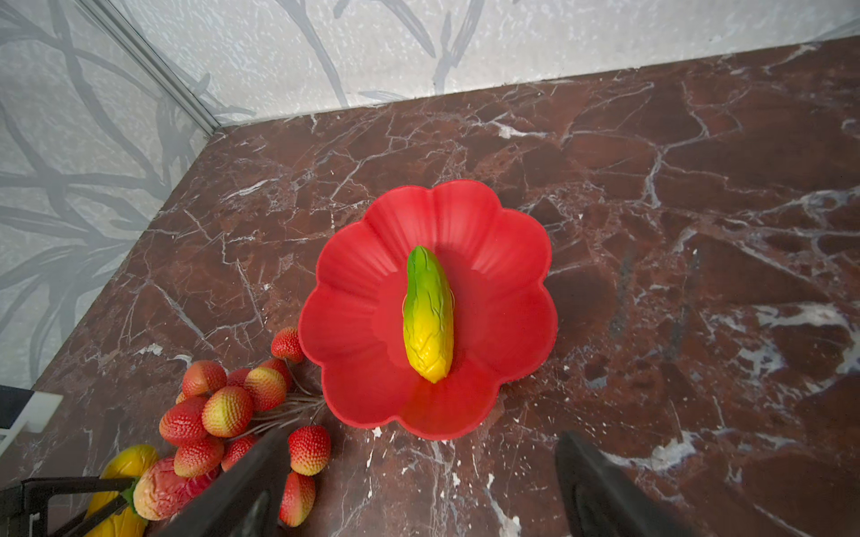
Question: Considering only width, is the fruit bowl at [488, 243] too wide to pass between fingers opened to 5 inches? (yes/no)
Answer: yes

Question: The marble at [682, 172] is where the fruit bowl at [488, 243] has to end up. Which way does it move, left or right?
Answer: right

